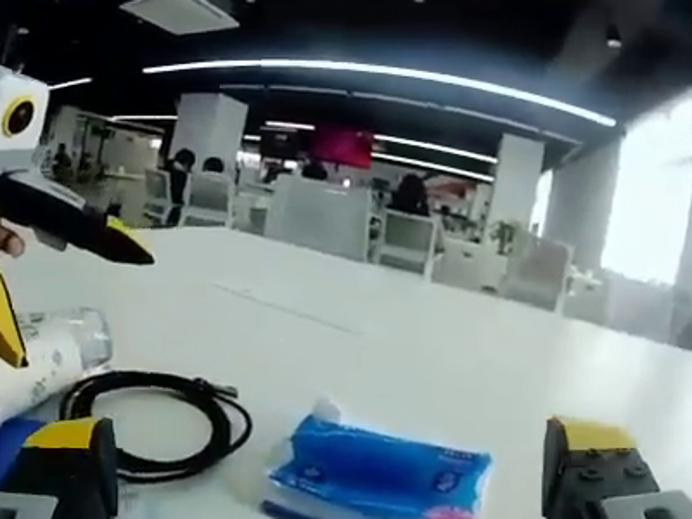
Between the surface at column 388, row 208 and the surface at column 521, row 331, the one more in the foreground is the surface at column 521, row 331.
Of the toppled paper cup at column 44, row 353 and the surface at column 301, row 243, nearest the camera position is the toppled paper cup at column 44, row 353.
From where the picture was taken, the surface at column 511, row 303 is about 40.8 inches away.
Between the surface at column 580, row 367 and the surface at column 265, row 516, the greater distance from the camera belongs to the surface at column 580, row 367.
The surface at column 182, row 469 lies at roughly 7.6 inches from the camera.
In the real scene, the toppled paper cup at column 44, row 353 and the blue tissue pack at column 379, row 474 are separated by 9.5 inches, point to point.
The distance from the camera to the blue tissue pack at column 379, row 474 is 8.0 inches.
